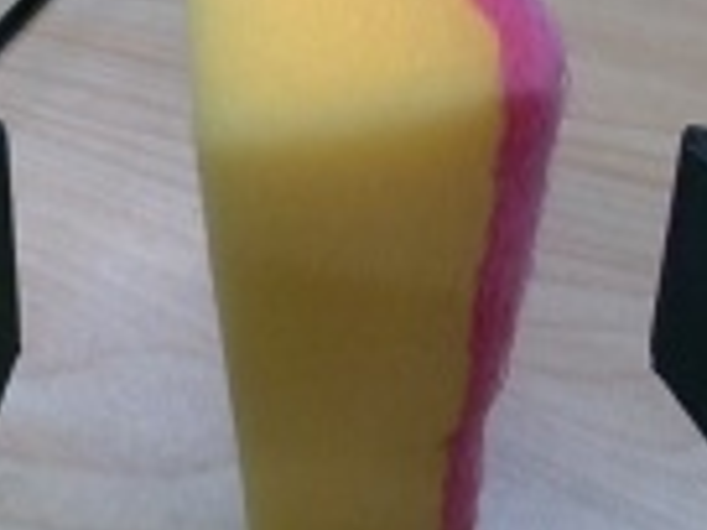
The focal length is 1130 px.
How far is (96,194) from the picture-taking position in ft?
0.725

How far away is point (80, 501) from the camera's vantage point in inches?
7.27

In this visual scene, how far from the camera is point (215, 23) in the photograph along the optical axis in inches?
3.69

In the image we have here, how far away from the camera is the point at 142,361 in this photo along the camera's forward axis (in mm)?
200

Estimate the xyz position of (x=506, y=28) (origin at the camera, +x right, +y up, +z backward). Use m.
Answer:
(0.012, 0.019, -0.091)

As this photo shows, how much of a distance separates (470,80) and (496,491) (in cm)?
11.1

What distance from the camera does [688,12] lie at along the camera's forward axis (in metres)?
0.250

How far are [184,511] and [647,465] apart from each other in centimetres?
7.4

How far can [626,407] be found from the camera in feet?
0.640

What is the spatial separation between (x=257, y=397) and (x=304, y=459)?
1.6 cm

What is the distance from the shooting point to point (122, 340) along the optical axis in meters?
0.202

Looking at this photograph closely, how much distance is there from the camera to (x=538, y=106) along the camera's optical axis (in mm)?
89

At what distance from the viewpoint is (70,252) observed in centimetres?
21.3

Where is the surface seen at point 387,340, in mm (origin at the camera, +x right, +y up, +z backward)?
(3, -7, -112)

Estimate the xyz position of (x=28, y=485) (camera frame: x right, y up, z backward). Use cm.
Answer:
(-5.4, -3.6, -18.6)

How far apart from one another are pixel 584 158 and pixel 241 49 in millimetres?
145

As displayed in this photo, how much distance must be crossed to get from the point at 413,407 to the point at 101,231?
4.31 inches
